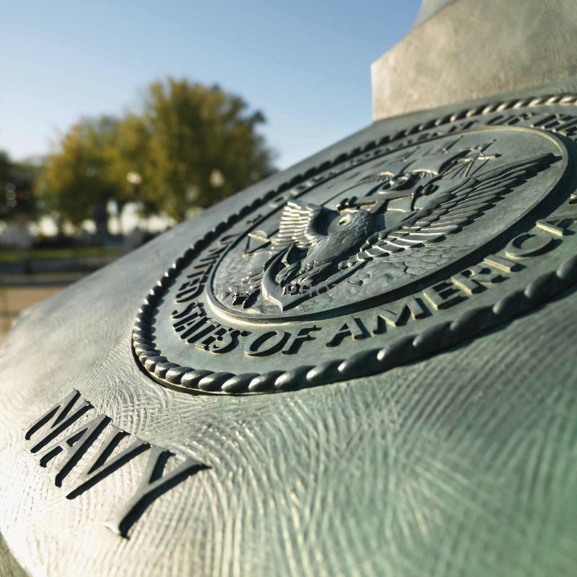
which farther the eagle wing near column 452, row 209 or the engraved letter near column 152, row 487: The eagle wing.
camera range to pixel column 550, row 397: 0.344m.
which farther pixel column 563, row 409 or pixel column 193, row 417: Pixel column 193, row 417.
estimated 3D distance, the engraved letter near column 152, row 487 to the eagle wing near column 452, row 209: 0.243m.
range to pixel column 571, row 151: 0.481m.
